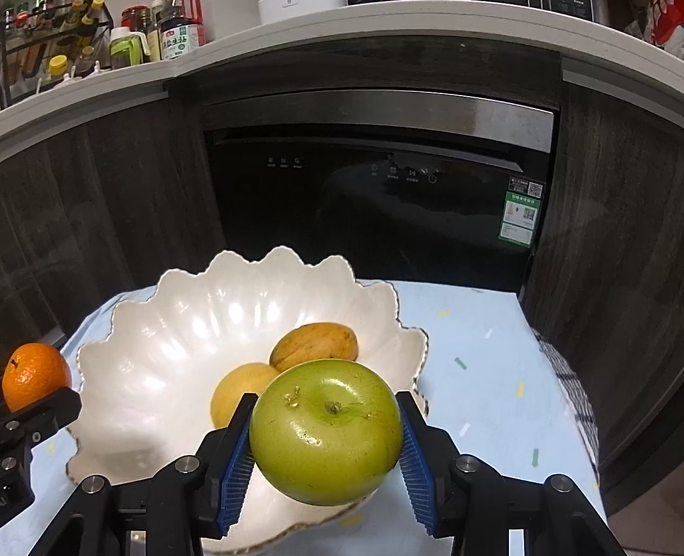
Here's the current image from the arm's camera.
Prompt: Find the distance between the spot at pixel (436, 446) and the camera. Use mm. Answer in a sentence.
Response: The z-distance from the camera to the spot at pixel (436, 446) is 77 mm.

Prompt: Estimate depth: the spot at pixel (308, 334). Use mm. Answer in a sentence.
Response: The spot at pixel (308, 334) is at a depth of 269 mm.

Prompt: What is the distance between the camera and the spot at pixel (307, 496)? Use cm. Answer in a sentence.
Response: The spot at pixel (307, 496) appears at a camera distance of 7.6 cm.

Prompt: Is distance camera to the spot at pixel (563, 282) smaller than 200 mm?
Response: No

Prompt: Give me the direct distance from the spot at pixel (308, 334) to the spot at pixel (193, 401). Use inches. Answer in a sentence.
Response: Taking depth into account, the spot at pixel (308, 334) and the spot at pixel (193, 401) are 4.7 in apart.

